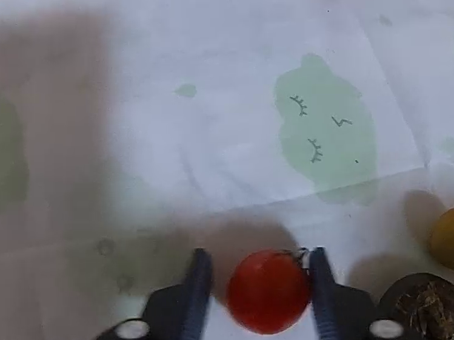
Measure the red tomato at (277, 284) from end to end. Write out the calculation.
Actual span ~ 2.7 cm
Edges: (232, 316), (302, 268)
Apparent span = sqrt((302 - 232)**2 + (316 - 268)**2) = 85 px
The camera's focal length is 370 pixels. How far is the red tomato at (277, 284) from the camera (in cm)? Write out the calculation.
Depth = focal length * actual span / apparent span = 370 * 2.7 / 85 = 11.8 cm
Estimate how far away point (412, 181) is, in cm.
15.1
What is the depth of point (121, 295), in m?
0.117
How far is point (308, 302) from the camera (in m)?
0.115
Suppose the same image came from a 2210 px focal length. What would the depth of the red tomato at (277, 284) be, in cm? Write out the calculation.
Depth = focal length * actual span / apparent span = 2210 * 2.7 / 85 = 70.2 cm
